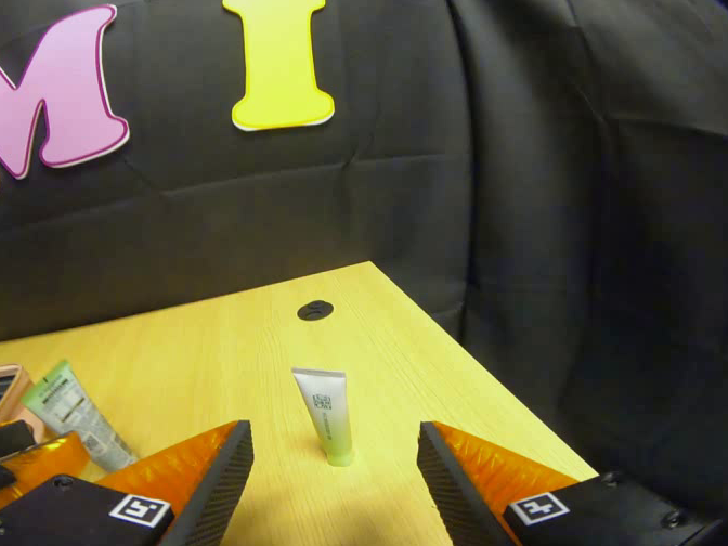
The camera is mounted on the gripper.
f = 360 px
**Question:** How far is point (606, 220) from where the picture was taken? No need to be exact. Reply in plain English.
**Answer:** Seen from the camera, point (606, 220) lies at a depth of 50 centimetres.

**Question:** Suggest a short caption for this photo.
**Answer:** Gripper facing a small upright tube

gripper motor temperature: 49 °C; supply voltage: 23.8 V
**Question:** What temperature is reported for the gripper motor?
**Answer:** 49 °C

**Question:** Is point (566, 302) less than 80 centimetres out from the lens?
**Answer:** yes

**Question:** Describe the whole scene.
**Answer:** A small white and pale green tube stands upright on a light wooden table between two gripper fingers with orange parts. Another tube leans at the left near a pinkish object. Behind the table hangs a black cloth with large pink and yellow letters on it.

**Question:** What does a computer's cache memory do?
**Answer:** It keeps frequently used data close to the processor so it can be reached faster.

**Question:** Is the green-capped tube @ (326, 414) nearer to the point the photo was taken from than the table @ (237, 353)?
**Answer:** yes

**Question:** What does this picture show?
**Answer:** A robot gripper's black and orange fingers are open toward a small white and green tube standing on a light wooden table, with a black curtain behind it.

